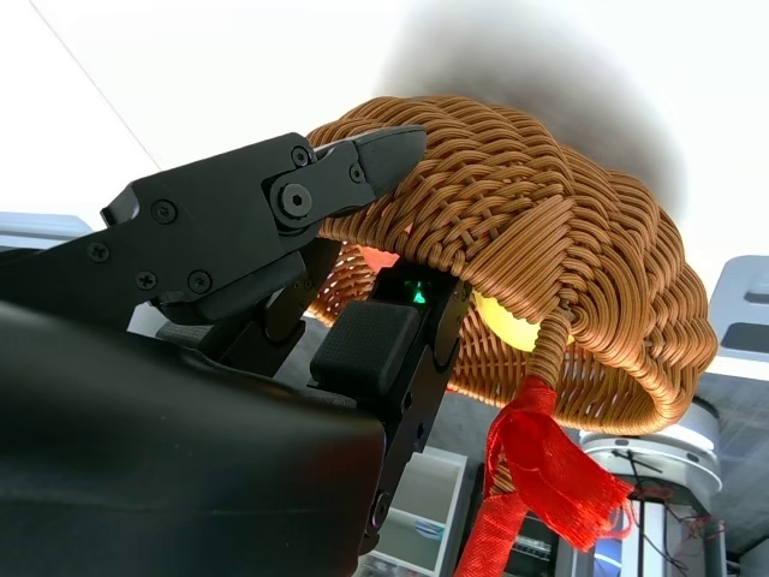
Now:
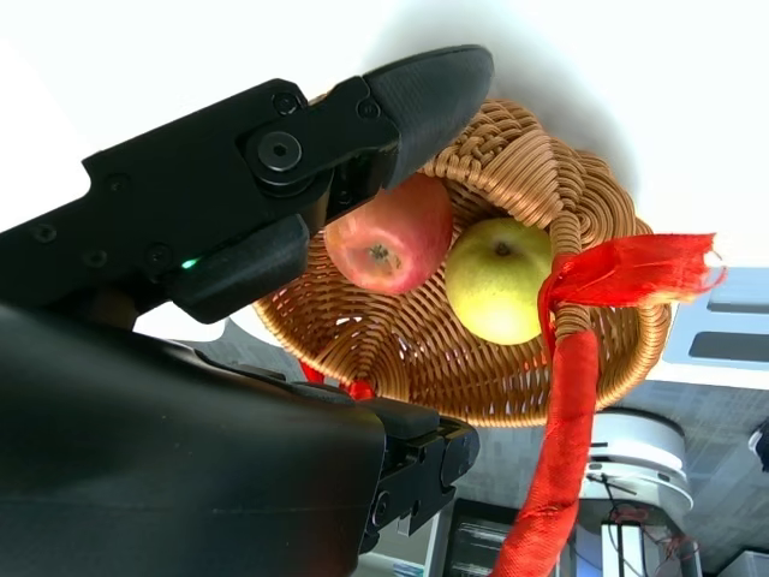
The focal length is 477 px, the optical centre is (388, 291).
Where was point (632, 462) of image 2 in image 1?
[660, 440]
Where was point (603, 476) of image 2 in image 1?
[629, 452]
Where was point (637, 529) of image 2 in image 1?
[660, 506]
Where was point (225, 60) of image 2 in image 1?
[238, 25]
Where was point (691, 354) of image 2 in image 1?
[724, 344]
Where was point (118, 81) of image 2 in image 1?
[134, 45]
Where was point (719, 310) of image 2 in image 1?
[757, 301]
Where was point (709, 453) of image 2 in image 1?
[743, 437]
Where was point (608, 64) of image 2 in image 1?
[647, 32]
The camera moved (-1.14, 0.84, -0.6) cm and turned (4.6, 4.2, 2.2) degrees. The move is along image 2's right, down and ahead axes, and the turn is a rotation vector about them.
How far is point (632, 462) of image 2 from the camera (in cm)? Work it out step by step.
In image 1: (660, 440)
Lens distortion: small
Without the rotation = (660, 440) rotated by (-4.6, -4.2, -2.2) degrees = (628, 467)
Parallax in y = 467 - 462 = 5 px, too small to triangulate
Estimated depth ~ 125.9 cm
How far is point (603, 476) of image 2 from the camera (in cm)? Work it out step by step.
In image 1: (629, 452)
Lens distortion: small
Without the rotation = (629, 452) rotated by (-4.6, -4.2, -2.2) degrees = (600, 481)
Parallax in y = 481 - 476 = 5 px, too small to triangulate
Estimated depth ~ 125.8 cm
